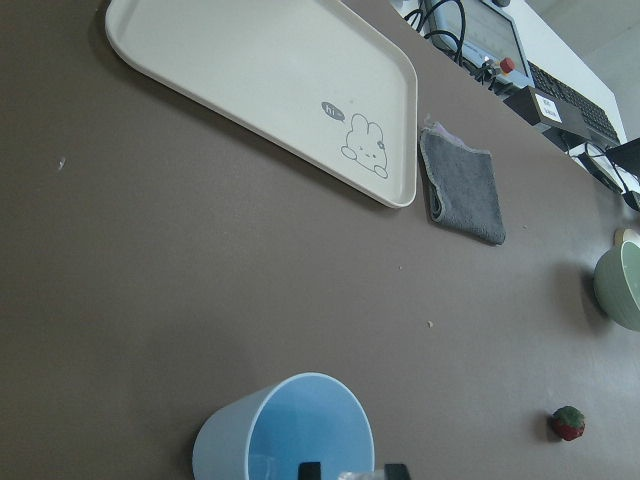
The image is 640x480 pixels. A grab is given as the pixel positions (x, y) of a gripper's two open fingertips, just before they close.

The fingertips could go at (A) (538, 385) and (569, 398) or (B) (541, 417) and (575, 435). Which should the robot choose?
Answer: B

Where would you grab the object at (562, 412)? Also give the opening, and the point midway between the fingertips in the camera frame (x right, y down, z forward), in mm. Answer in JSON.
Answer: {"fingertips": [[548, 390], [571, 459]], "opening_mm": 71, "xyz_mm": [253, 192, 491]}

